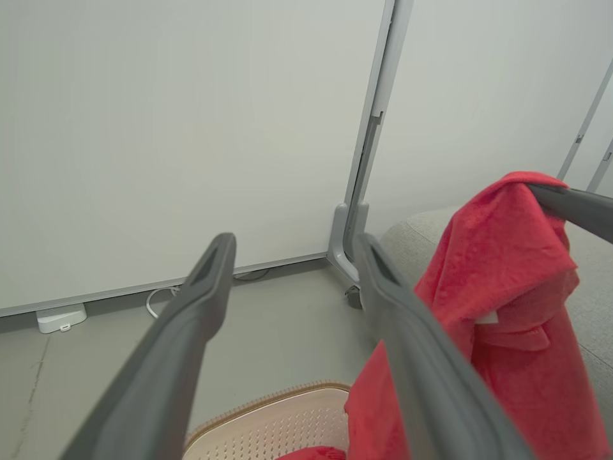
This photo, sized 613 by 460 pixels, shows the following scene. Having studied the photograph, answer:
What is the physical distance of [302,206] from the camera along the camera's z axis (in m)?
0.85

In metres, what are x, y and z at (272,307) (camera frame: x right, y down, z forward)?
(-0.092, 0.210, 0.853)

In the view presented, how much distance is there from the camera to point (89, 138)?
0.55 m

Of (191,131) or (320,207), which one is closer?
(191,131)

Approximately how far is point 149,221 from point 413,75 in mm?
741

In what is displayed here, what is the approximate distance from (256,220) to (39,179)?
445 mm

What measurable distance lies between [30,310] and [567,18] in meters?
1.66

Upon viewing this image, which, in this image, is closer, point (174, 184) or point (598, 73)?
point (174, 184)

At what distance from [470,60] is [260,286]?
87.5 cm

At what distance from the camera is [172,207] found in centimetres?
68.7

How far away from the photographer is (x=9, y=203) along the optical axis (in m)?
0.54

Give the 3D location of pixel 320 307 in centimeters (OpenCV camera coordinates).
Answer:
(3.9, 21.6, 87.9)

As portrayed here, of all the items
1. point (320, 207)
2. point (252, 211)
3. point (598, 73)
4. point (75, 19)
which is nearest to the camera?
point (75, 19)

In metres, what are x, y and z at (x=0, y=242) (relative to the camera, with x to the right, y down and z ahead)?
(-0.578, 0.024, 0.564)

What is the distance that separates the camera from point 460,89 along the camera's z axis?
0.89m

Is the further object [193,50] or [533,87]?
[533,87]

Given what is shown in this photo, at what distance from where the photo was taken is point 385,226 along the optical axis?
1048 mm

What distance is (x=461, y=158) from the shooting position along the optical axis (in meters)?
1.04

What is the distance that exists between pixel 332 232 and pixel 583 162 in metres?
1.17

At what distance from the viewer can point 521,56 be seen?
3.017ft

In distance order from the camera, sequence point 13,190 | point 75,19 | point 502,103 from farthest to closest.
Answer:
point 502,103 → point 13,190 → point 75,19

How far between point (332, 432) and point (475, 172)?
3.190ft

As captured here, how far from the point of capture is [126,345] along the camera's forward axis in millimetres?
683
